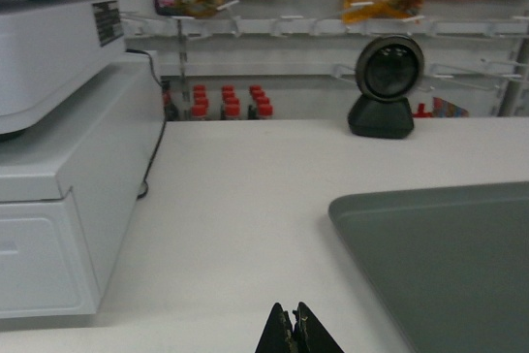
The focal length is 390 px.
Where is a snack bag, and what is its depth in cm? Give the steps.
Position in the image: (171, 2)
Opposite edges: (154, 2), (224, 2)
Size in the image = 224 - 154 = 70 px
Real size ~ 16.5 cm
Distance from the camera = focal length * real size / size in the image = 390 * 16.5 / 70 = 91.9 cm
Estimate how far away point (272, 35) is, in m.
0.960
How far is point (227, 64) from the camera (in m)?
1.005
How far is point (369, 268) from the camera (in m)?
0.304
